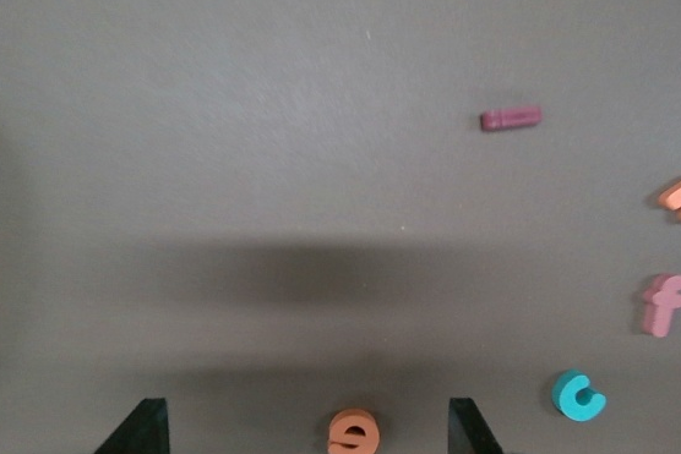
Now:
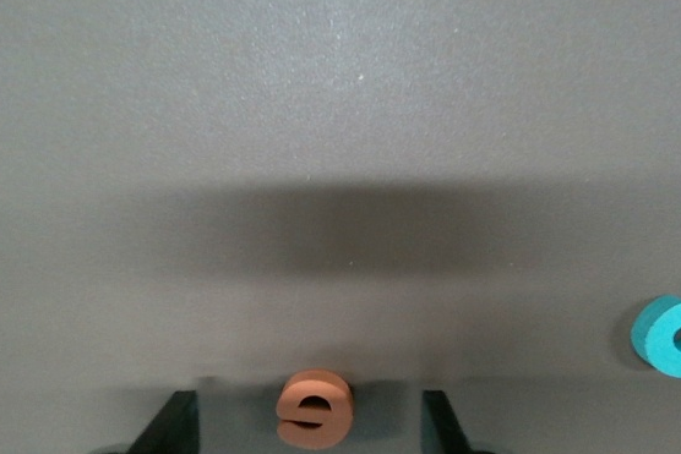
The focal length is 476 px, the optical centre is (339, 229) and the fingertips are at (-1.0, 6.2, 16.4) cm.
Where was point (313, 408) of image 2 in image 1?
[353, 434]
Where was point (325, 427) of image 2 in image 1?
[360, 447]
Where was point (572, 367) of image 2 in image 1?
[517, 413]
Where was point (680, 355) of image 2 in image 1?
[579, 407]
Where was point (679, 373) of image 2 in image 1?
[579, 418]
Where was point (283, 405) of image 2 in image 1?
[333, 431]
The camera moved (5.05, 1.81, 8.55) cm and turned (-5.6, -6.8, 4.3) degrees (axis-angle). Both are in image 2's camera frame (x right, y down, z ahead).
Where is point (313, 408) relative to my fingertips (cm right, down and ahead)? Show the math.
Same point in image 1: (353, 434)
Lens distortion: small
Without the rotation = (353, 434) rotated by (5.6, 6.8, -4.3) degrees = (422, 379)
Disparity in x = 422 - 313 = 109 px
Pixels from centre = 422 - 339 = 83 px
Depth = (focal length * move right - pixels from centre * move ahead) / disparity = (476 * 5.05 - 83 * 8.55) / 109 = (2403.8 - 709.65) / 109 = 1694.15 / 109 = 15.5 cm
Right of the camera = (x - centre x) * depth / focal length = (313 - 339) * 15.5 / 476 = -0.8 cm
Down from the camera = (y - centre y) * depth / focal length = (408 - 229) * 15.5 / 476 = 5.8 cm
From the fingertips = (right, down, depth) - fingertips = (-0.8, 5.8, 15.5) - (-1.0, 6.2, 16.4) = (0.2, -0.4, -0.9) cm
Between the fingers? yes
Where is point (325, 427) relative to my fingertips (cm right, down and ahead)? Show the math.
Same point in image 1: (360, 447)
Lens distortion: small
Without the rotation = (360, 447) rotated by (5.6, 6.8, -4.3) degrees = (430, 391)
Disparity in x = 430 - 325 = 105 px
Pixels from centre = 430 - 339 = 91 px
Depth = (focal length * move right - pixels from centre * move ahead) / disparity = (476 * 5.05 - 91 * 8.55) / 105 = (2403.8 - 778.05) / 105 = 1625.75 / 105 = 15.5 cm
Right of the camera = (x - centre x) * depth / focal length = (325 - 339) * 15.5 / 476 = -0.5 cm
Down from the camera = (y - centre y) * depth / focal length = (427 - 229) * 15.5 / 476 = 6.4 cm
From the fingertips = (right, down, depth) - fingertips = (-0.5, 6.4, 15.5) - (-1.0, 6.2, 16.4) = (0.5, 0.2, -0.9) cm
Between the fingers? yes
